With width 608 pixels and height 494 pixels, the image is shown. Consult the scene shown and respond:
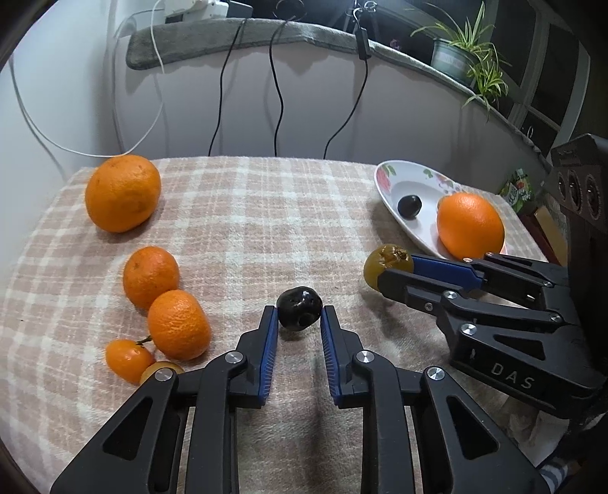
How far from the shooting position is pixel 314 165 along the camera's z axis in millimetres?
275

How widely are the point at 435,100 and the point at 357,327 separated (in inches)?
21.15

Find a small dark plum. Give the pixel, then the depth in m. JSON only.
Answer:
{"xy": [300, 312], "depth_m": 0.117}

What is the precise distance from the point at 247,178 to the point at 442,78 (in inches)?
19.28

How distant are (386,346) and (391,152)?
1.611ft

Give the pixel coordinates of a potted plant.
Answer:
(461, 63)

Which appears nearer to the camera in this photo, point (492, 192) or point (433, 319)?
point (433, 319)

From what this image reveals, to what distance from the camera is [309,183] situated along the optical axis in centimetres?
24.5

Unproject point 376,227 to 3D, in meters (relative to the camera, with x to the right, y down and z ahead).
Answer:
(0.074, -0.024, 0.216)

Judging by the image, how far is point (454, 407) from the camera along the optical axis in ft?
0.167

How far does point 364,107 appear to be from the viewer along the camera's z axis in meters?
0.398

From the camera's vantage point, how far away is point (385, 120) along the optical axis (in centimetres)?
42.4

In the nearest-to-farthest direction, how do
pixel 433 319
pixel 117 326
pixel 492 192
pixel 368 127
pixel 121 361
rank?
pixel 121 361 → pixel 117 326 → pixel 433 319 → pixel 368 127 → pixel 492 192

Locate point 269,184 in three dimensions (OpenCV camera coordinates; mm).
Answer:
(-30, -69, 230)

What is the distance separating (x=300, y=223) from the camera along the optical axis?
0.657 feet

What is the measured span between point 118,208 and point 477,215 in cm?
29.4

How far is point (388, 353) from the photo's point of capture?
0.440 feet

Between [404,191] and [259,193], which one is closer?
[259,193]

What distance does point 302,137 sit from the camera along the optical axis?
436mm

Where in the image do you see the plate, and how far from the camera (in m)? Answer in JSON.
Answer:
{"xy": [387, 182], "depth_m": 0.230}
